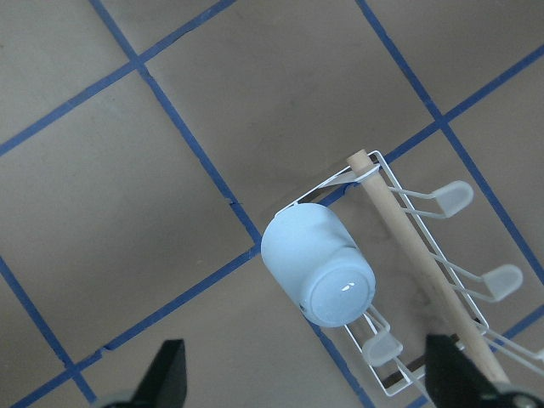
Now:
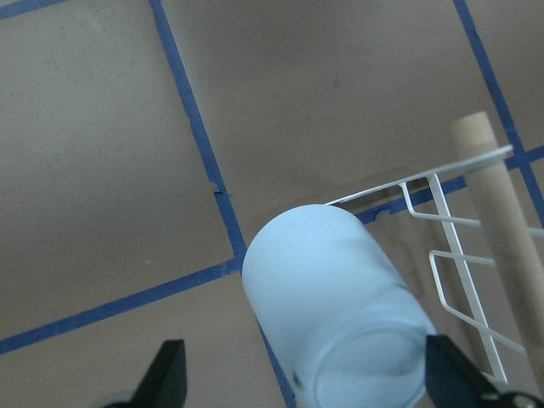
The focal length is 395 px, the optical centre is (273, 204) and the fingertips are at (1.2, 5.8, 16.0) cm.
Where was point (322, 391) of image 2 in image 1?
[315, 308]
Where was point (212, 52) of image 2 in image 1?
[201, 106]
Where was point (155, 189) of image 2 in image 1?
[190, 212]
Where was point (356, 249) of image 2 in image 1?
[323, 229]
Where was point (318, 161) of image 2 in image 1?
[295, 163]
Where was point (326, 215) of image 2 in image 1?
[303, 211]
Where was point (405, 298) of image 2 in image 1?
[349, 252]
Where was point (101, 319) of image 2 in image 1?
[179, 306]
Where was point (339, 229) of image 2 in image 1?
[312, 219]
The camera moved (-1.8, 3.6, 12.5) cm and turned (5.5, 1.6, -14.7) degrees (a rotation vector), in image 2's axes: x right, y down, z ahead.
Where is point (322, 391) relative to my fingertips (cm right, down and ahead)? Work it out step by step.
Match in image 1: (315, 308)
Lens distortion: small
With the camera's turn undone = (315, 308) rotated by (-5.5, -1.6, 14.7) degrees = (272, 355)
Shift in x = 272 − 322 = -50 px
Pixels from centre = 272 − 273 = -1 px
Depth = (focal length × move right − pixels from centre × move ahead) ÷ shift = (395 × (-1.8) − (-1) × 12.5) ÷ (-50) = (-711 − (-12.5)) ÷ (-50) = -698.5 ÷ (-50) = 14.0 cm
Right of the camera = (x − centre x) × depth ÷ focal length = (322 − 273) × 14.0 ÷ 395 = 1.7 cm
Down from the camera = (y − centre y) × depth ÷ focal length = (391 − 204) × 14.0 ÷ 395 = 6.6 cm
Offset = (right, down, depth) − fingertips = (1.7, 6.6, 14.0) − (1.2, 5.8, 16.0) = (0.5, 0.8, -2.0) cm
If I closed now, would that point be between the fingertips? yes
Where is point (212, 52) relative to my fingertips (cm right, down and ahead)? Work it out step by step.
Match in image 1: (201, 106)
Lens distortion: small
With the camera's turn undone = (201, 106) rotated by (-5.5, -1.6, 14.7) degrees = (213, 129)
Shift in y = 129 − 52 = 77 px
Pixels from centre = 129 − 204 = -75 px
Depth = (focal length × move down − pixels from centre × move ahead) ÷ shift = (395 × 3.6 − (-75) × 12.5) ÷ 77 = (1422 − (-937.5)) ÷ 77 = 2359.5 ÷ 77 = 30.6 cm
Right of the camera = (x − centre x) × depth ÷ focal length = (212 − 273) × 30.6 ÷ 395 = -4.7 cm
Down from the camera = (y − centre y) × depth ÷ focal length = (52 − 204) × 30.6 ÷ 395 = -11.8 cm
Offset = (right, down, depth) − fingertips = (-4.7, -11.8, 30.6) − (1.2, 5.8, 16.0) = (-5.9, -17.6, 14.6) cm
If I closed now, would that point be between the fingertips? no
